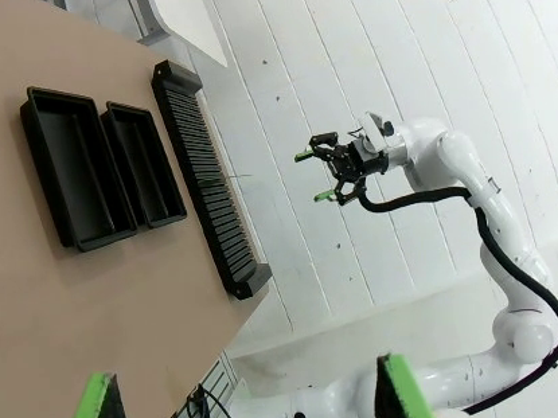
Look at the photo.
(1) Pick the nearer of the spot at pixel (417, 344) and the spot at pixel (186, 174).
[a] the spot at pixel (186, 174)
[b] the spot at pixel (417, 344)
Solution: [a]
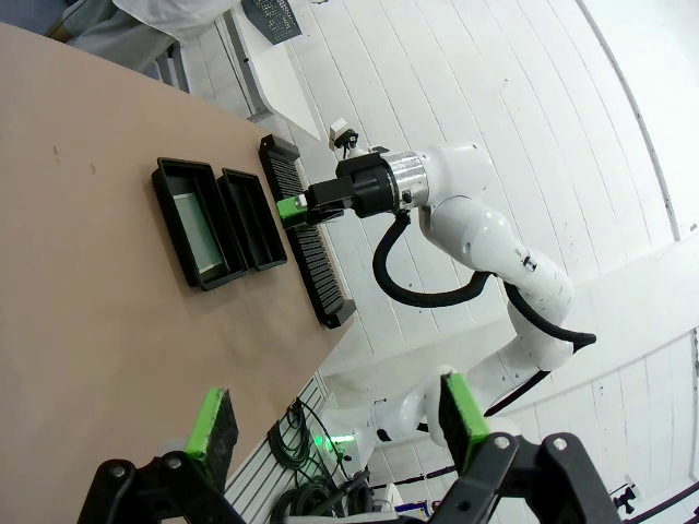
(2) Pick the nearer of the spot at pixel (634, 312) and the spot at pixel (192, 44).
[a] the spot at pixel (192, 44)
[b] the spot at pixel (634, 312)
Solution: [b]
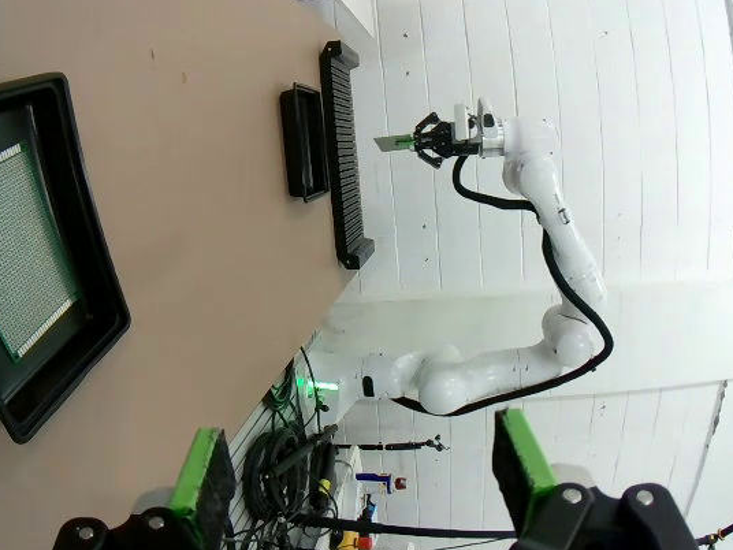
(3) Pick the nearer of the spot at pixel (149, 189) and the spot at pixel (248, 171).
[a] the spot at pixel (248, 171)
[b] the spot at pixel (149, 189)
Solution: [b]
